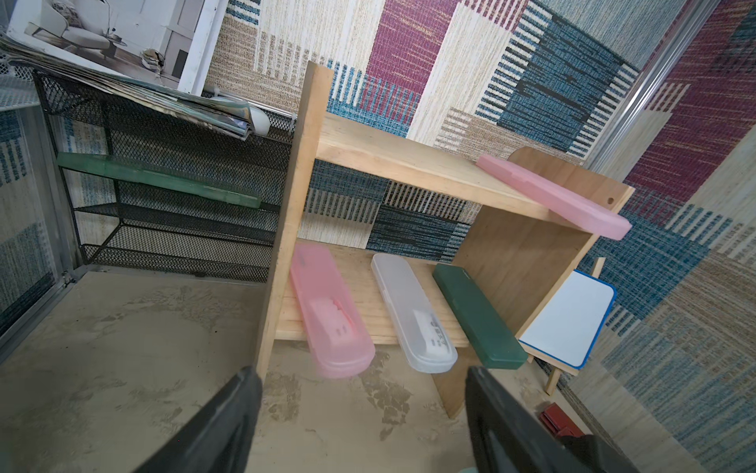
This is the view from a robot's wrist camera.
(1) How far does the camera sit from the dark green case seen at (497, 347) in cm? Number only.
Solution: 38.3
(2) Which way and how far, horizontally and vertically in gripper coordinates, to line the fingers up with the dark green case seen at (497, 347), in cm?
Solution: 19.1 to the right / 22.7 down
